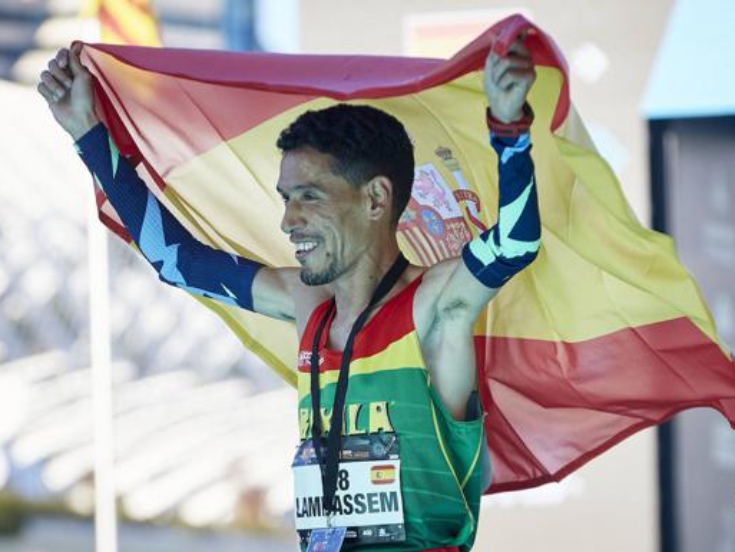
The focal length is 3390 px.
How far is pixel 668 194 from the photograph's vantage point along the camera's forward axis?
41.7ft

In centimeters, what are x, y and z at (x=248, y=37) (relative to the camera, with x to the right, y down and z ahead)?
(-45, -90, 1287)

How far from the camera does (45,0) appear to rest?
43.9 feet

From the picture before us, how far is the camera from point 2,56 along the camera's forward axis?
13.5 m

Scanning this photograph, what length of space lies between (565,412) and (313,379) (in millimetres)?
993

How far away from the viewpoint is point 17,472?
13358 millimetres

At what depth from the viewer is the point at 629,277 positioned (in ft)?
20.2

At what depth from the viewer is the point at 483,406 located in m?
6.72

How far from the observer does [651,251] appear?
604 centimetres

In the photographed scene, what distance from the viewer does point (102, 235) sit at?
8991mm

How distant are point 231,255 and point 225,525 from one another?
6330 millimetres

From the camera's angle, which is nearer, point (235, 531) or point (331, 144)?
point (331, 144)

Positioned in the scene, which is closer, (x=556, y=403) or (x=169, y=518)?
(x=556, y=403)

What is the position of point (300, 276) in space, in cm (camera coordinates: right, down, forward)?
(-13, 0, 648)

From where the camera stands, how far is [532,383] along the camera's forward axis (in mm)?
6641

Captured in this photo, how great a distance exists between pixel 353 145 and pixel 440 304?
1.34 ft

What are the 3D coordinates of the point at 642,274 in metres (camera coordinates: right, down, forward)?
(0.50, 0.00, 6.13)

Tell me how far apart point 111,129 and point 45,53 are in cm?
658

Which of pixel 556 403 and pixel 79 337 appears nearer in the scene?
pixel 556 403

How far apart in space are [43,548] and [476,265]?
25.7 feet

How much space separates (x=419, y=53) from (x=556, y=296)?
6.28 m
